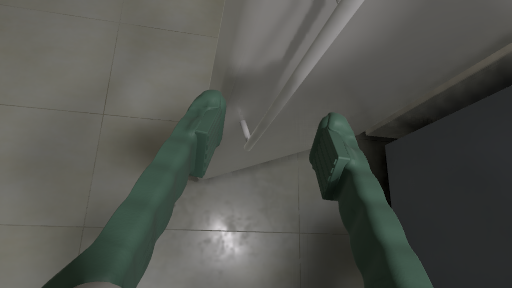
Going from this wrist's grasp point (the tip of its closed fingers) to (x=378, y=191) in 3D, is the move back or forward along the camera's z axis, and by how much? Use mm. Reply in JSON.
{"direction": "back", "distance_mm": 51}

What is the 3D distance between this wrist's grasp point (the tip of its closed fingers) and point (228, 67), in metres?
0.168

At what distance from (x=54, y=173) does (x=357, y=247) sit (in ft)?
3.095

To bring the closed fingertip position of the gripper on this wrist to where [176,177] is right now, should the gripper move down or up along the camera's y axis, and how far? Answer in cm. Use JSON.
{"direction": "down", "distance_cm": 2.0}

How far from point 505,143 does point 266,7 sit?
0.611 meters

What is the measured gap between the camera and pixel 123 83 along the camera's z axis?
974mm

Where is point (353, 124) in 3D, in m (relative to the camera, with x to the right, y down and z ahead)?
(0.254, -0.051, 0.830)

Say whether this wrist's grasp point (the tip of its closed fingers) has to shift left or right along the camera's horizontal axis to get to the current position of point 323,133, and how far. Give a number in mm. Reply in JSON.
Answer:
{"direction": "right", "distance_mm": 27}

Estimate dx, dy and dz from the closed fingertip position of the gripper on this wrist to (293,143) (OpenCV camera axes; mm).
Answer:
(88, 7, 633)

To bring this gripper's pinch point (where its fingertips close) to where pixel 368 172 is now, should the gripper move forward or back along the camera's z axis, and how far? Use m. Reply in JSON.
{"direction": "back", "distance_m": 0.039}

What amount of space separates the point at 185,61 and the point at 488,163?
0.863 meters

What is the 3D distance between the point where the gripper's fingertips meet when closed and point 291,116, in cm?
38.4

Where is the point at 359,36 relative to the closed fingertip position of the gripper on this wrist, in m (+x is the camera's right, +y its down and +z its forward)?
(0.102, -0.106, 0.160)

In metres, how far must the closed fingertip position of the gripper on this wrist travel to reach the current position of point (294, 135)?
0.548

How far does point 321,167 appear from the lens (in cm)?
15.9

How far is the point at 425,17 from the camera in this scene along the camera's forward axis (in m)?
0.345

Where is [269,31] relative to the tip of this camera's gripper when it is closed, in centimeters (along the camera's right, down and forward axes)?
(0.4, -8.8, 9.4)

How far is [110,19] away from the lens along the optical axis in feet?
3.363

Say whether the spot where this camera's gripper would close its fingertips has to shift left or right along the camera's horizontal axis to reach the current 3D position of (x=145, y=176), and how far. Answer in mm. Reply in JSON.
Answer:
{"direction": "left", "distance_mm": 45}

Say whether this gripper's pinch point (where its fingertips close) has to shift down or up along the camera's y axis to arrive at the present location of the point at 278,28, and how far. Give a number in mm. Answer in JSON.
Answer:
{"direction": "up", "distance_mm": 90}
